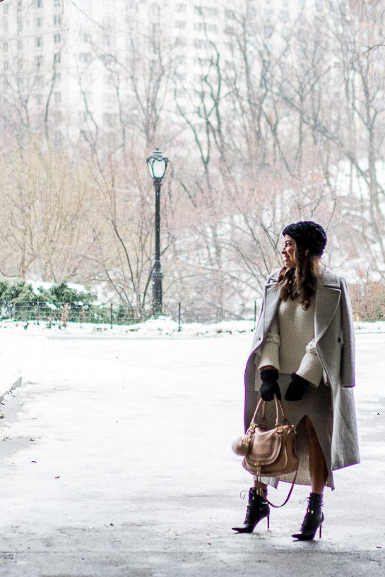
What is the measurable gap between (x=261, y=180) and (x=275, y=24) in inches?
462

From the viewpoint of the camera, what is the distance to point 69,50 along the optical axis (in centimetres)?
4942

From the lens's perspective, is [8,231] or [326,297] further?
[8,231]

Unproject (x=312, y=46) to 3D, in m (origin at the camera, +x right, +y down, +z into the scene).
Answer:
(4.86, -9.81, 42.52)

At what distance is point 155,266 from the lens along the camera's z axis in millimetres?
26985

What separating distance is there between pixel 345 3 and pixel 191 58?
44.9 ft

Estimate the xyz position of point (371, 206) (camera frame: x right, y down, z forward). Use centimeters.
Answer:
(665, -305, 3914)

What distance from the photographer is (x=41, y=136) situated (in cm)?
4303

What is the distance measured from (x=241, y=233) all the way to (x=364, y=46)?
9374mm

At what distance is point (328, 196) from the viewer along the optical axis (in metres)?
33.8

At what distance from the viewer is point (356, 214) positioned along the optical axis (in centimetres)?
3834

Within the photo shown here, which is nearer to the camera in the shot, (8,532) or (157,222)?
(8,532)

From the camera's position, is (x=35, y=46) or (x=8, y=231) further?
(x=35, y=46)

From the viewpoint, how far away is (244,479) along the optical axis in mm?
8943

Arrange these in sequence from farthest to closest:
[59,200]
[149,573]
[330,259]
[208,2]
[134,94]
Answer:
[208,2] → [134,94] → [330,259] → [59,200] → [149,573]

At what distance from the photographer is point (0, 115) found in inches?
1700

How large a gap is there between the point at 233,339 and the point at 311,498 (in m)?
16.7

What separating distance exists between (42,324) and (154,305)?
9.19 feet

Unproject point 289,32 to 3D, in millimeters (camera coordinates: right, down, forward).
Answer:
(3867, -10153, 41715)

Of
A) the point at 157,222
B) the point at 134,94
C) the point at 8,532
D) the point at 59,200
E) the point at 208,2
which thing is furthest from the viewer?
the point at 208,2

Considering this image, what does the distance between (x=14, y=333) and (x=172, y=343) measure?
3.62 metres

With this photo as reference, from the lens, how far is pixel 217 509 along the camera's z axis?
25.2 feet

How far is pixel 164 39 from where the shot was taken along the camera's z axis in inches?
1715
